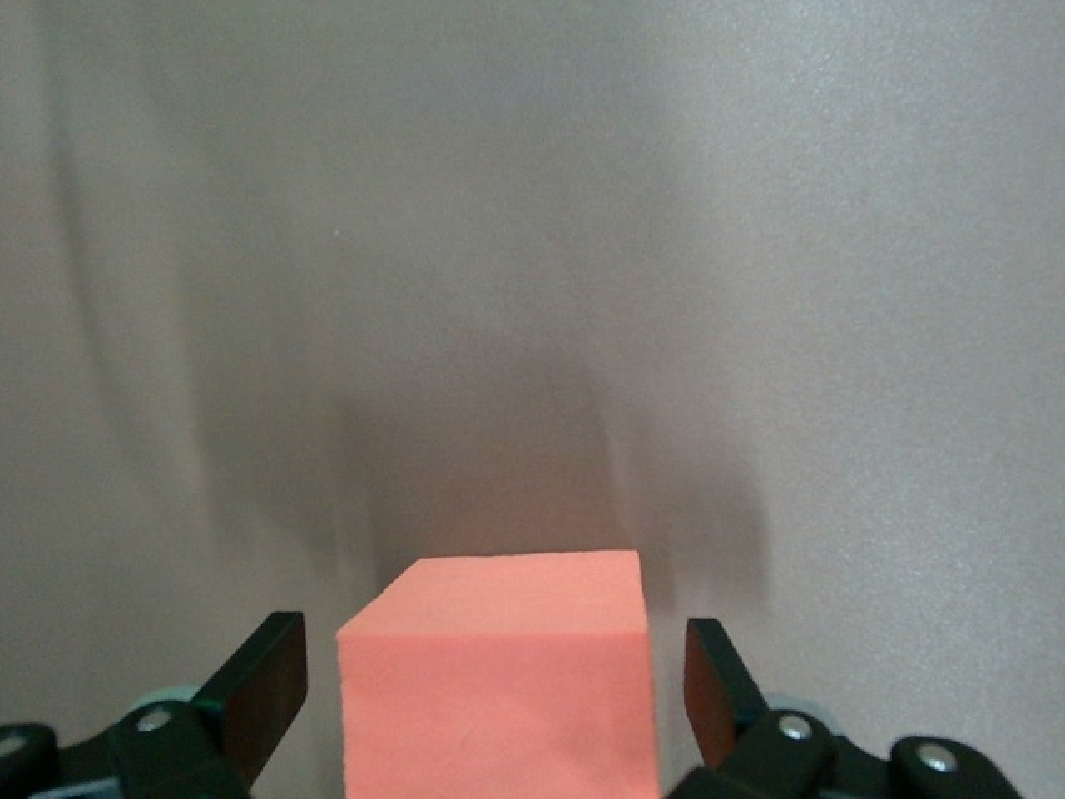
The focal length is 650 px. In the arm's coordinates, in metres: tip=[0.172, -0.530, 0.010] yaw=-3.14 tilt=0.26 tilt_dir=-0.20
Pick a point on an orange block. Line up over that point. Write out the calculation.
Orange block: at (500, 699)
Going straight down, the gripper lands at: (497, 650)
Offset right in the image ≈ 0.015 m
Offset up in the image ≈ 0.011 m, ignoring height (the point only appears below the landing spot because of the viewpoint)
Image right, in the arm's axes = (cos(yaw), sin(yaw)) = (cos(-3.14), sin(-3.14)) = (-1.000, -0.002)
Image up, in the arm's axes = (-sin(yaw), cos(yaw)) = (0.002, -1.000)
Move = offset right * image right + offset up * image up = 0.015 * (-1.000, -0.002) + 0.011 * (0.002, -1.000) = (-0.015, -0.011) m
New position = tip + move = (0.172, -0.530) + (-0.015, -0.011) = (0.157, -0.541) m
Length of the move = sqrt((-0.015)^2 + (-0.011)^2) = 0.019 m
Lined up already (within 0.02 m)? 0.019 < 0.02, so yes
